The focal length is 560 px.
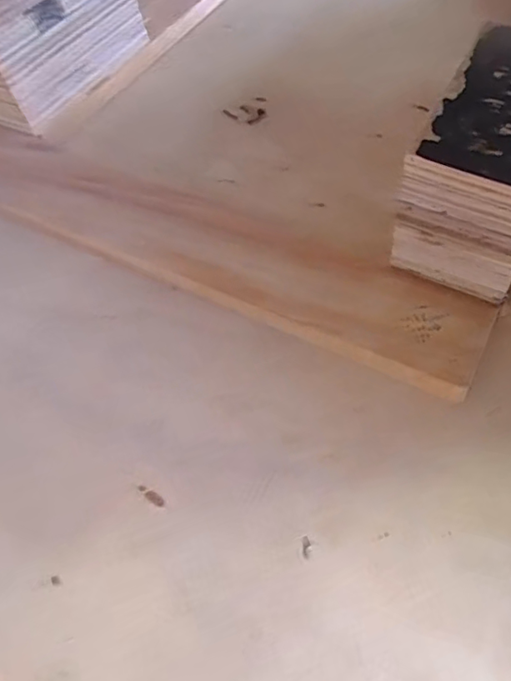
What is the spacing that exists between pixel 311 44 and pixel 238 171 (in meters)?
0.17

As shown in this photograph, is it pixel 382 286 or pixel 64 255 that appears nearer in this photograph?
pixel 382 286

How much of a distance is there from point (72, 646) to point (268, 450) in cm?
9.8

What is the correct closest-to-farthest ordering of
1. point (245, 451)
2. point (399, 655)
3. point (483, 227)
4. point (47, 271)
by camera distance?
point (399, 655) < point (483, 227) < point (245, 451) < point (47, 271)

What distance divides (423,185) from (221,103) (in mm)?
217

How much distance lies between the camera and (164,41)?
0.43 metres

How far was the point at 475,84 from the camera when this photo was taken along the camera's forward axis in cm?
24.3

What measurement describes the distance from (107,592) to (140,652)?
0.03 meters

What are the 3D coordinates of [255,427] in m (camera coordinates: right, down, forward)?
(0.002, 0.038, 0.260)

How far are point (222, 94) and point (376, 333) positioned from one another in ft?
0.78

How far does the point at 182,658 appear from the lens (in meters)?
0.22

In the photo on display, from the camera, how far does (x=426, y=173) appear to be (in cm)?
22.4

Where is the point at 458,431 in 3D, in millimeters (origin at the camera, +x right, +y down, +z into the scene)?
(92, 40, 244)

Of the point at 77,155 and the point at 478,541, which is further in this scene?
the point at 77,155

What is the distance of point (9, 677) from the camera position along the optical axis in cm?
22.7

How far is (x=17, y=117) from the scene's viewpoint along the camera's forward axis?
0.36 meters

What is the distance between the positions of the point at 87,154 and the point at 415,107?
0.717 ft

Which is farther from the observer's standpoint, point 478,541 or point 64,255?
point 64,255

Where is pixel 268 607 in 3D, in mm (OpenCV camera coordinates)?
(7, 99, 223)

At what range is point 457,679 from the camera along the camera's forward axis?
0.655 ft

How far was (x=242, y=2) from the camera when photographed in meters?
0.47

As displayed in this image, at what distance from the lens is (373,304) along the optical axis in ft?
0.88

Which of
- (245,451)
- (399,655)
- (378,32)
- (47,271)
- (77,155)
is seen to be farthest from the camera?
(378,32)
